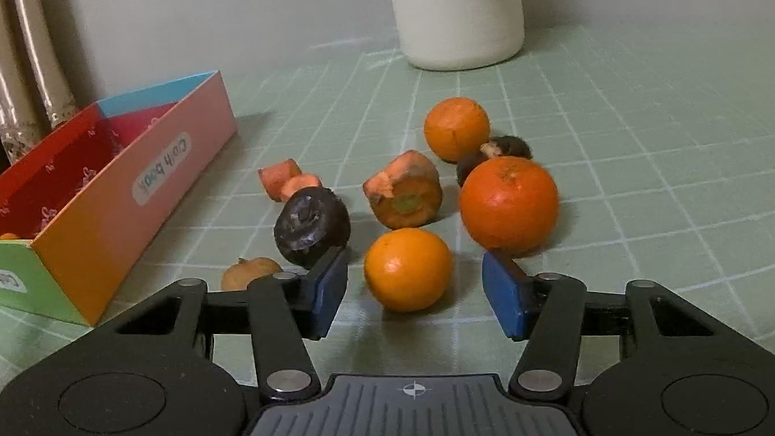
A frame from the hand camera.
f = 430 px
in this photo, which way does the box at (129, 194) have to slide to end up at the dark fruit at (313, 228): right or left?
Right.

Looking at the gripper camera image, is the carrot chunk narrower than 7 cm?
Yes.

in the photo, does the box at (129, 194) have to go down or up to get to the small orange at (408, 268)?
Down.

